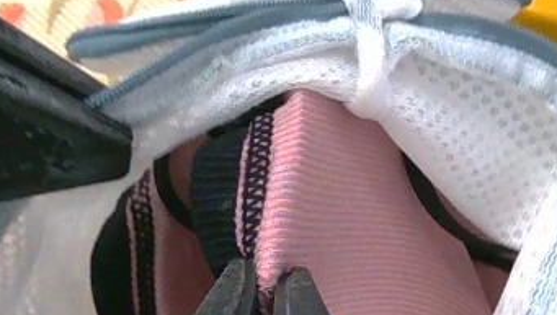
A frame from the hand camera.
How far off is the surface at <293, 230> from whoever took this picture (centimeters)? 14.6
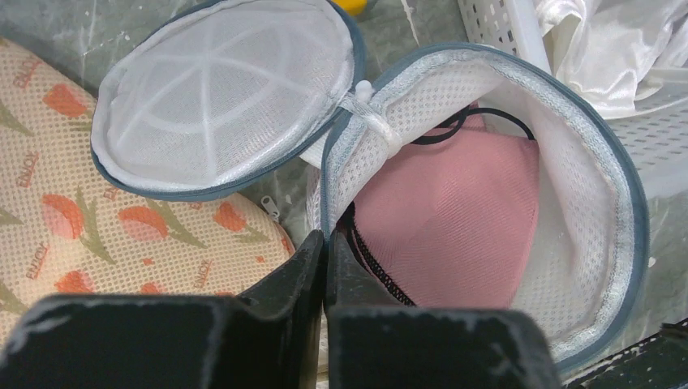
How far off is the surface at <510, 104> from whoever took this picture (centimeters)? 19.4
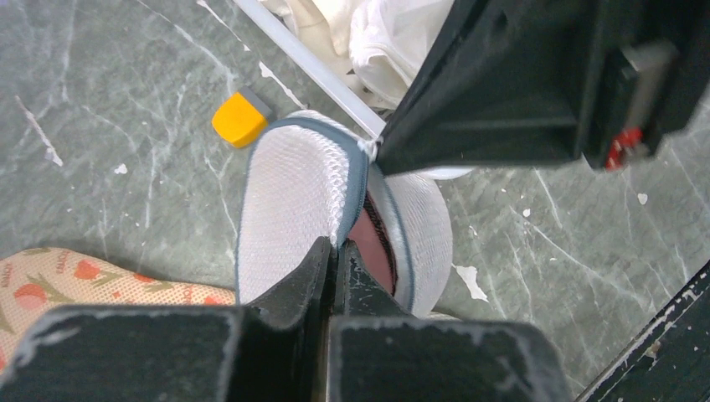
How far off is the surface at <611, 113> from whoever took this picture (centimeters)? 10.8
